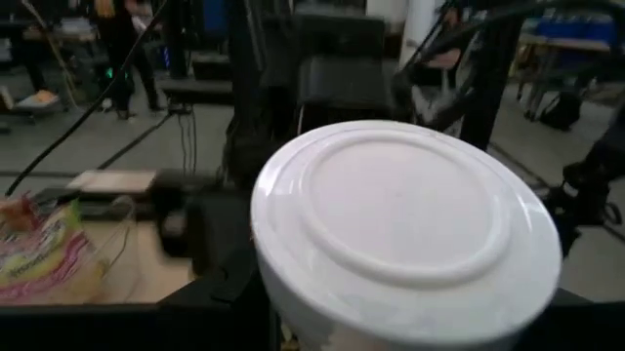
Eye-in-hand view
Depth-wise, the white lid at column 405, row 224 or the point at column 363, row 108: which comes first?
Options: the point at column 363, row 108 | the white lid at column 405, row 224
the white lid at column 405, row 224
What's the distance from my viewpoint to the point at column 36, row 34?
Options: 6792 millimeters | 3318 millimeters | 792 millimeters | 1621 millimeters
3318 millimeters
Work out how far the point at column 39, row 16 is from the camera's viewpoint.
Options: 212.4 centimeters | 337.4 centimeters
337.4 centimeters
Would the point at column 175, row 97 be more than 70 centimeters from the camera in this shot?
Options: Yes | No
Yes
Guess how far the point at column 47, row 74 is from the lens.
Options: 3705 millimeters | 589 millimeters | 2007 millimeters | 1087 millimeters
3705 millimeters
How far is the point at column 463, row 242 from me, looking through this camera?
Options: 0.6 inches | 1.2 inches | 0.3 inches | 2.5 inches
2.5 inches
